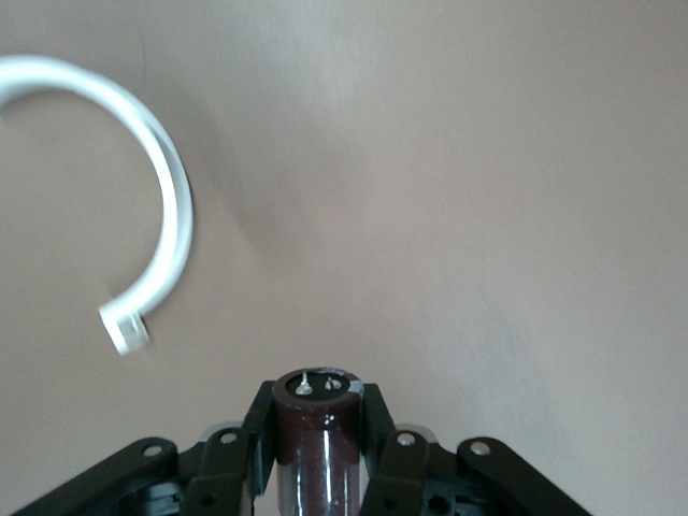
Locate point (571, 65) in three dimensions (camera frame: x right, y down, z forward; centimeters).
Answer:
(13.1, -11.6, 24.1)

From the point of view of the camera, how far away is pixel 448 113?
25.0 centimetres

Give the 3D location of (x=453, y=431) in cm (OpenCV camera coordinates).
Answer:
(7.5, 12.0, 29.6)

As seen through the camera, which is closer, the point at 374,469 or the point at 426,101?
the point at 374,469

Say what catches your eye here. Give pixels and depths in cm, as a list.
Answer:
- dark brown cylindrical electrolytic capacitor (311, 430): 13.0 cm

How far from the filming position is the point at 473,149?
0.254 meters

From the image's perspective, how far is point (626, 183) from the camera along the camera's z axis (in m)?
0.254

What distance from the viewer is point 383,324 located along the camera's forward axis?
28.1 centimetres

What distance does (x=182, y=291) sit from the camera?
283mm

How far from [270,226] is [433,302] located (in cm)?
11.8

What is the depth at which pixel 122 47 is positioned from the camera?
25.2 centimetres

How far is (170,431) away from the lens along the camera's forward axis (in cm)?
30.7

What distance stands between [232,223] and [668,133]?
27.2cm

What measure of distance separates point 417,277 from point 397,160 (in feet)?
0.250

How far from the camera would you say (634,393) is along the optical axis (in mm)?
283

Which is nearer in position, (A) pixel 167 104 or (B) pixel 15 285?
(A) pixel 167 104

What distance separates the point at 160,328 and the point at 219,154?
12.7 centimetres

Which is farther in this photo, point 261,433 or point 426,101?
point 426,101
